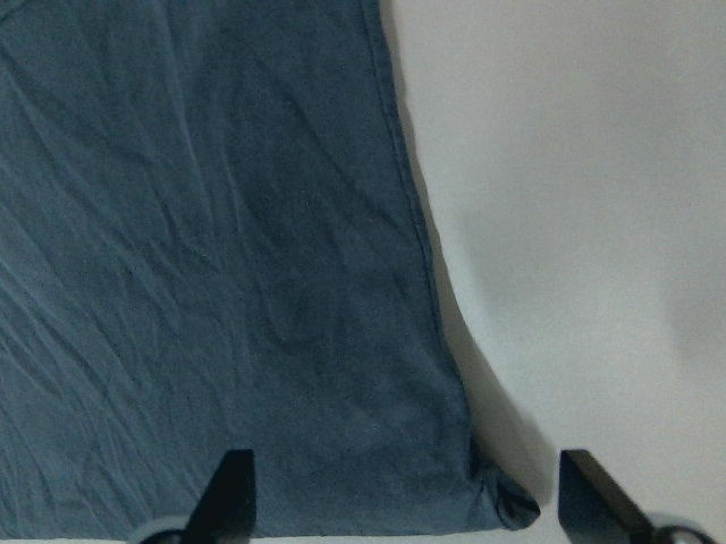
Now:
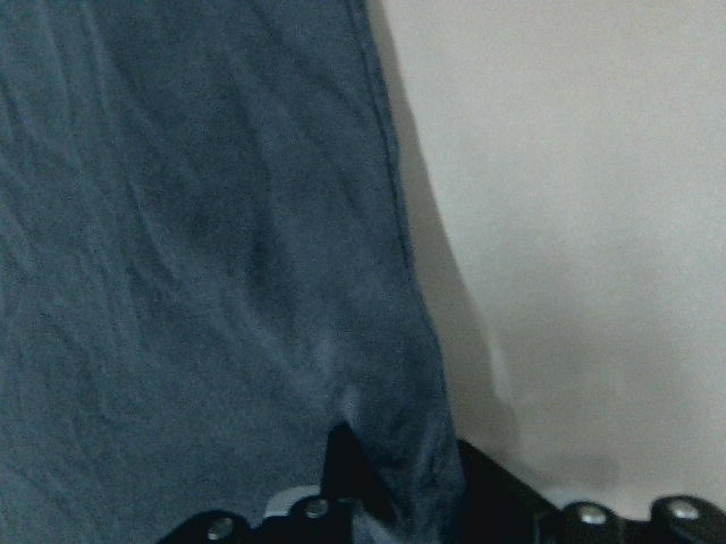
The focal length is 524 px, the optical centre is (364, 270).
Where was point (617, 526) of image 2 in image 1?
on the gripper
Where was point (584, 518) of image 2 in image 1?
on the gripper
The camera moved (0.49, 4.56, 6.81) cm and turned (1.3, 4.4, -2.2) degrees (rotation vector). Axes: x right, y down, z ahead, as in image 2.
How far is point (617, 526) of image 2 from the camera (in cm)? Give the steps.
Match in image 1: it moves with the camera, so can't triangulate
Estimated depth ≈ 9.3 cm
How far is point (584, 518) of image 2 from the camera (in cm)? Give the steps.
Match in image 1: it moves with the camera, so can't triangulate
Estimated depth ≈ 9.6 cm
